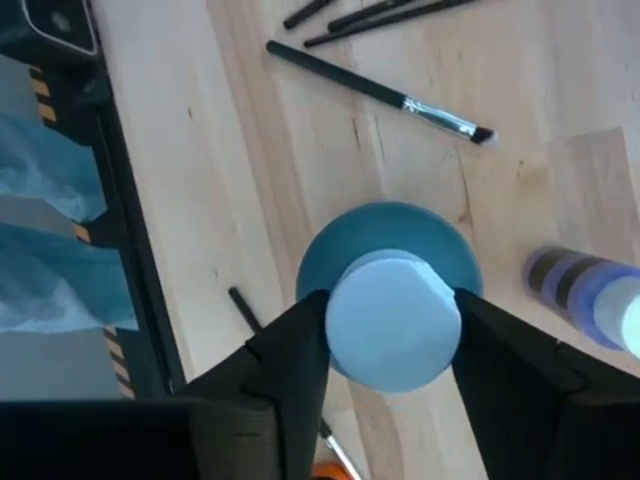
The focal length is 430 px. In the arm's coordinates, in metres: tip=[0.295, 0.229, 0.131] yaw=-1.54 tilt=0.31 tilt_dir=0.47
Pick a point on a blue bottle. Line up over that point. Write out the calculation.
Blue bottle: at (390, 314)
Spot straight below the gripper: (398, 309)
Gap right in the image ≈ -0.001 m
Gap up in the image ≈ 0.004 m
Image right, in the arm's axes = (cos(yaw), sin(yaw)) = (cos(-1.54), sin(-1.54)) = (0.031, -1.000)
Image up, in the arm's axes = (-sin(yaw), cos(yaw)) = (1.000, 0.031)
Move = gap right × image right + gap up × image up = -0.001 × (0.031, -1.000) + 0.004 × (1.000, 0.031) = (0.004, 0.001) m
Target = tip + move = (0.295, 0.229) + (0.004, 0.001) = (0.299, 0.230) m
Length of the move = √(0.004² + 0.001²) = 0.004 m
Lined up before the move (within 0.02 m)? 0.004 < 0.02, so yes
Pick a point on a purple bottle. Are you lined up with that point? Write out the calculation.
Purple bottle: at (612, 306)
Spot straight below the gripper: (398, 309)
Gap right in the image ≈ 0.074 m
Gap up in the image ≈ -0.009 m
Image right, in the arm's axes = (cos(yaw), sin(yaw)) = (cos(-1.54), sin(-1.54)) = (0.031, -1.000)
Image up, in the arm's axes = (-sin(yaw), cos(yaw)) = (1.000, 0.031)
Move = gap right × image right + gap up × image up = 0.074 × (0.031, -1.000) + (-0.009) × (1.000, 0.031) = (-0.007, -0.074) m
Target = tip + move = (0.295, 0.229) + (-0.007, -0.074) = (0.288, 0.155) m
Length of the move = √((-0.007)² + (-0.074)²) = 0.074 m
Lined up (within 0.02 m)? 0.074 ≥ 0.02, so no
